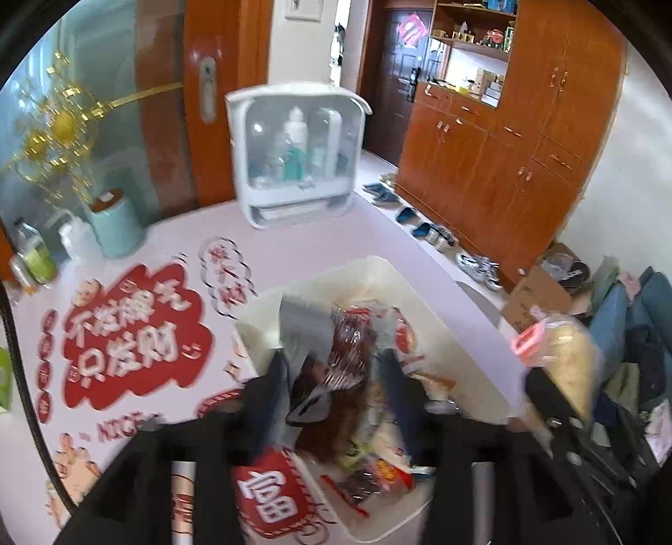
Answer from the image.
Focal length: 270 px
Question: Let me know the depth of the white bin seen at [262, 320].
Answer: 35.7 centimetres

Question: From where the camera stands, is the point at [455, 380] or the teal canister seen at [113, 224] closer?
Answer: The point at [455, 380]

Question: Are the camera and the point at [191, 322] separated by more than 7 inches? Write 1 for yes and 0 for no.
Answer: 1

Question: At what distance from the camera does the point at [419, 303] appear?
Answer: 35.9 centimetres

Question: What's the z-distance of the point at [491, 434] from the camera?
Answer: 6.8 centimetres

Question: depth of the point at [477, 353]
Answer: 39.8 centimetres

